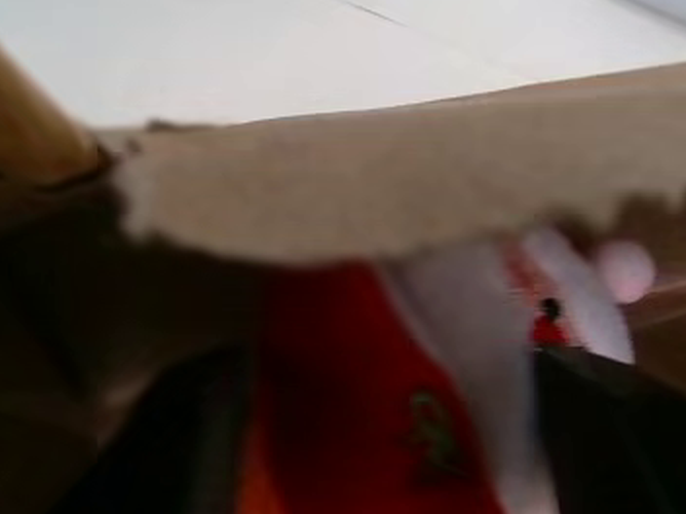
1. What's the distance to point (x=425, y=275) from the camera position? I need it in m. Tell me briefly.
Point (x=425, y=275) is at a depth of 0.109 metres.
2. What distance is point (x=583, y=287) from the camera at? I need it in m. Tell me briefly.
From the viewpoint of this photo, point (x=583, y=287) is 0.125 metres away.
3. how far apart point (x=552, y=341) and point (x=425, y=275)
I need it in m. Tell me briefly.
The actual distance between point (x=552, y=341) and point (x=425, y=275) is close to 0.020 metres.
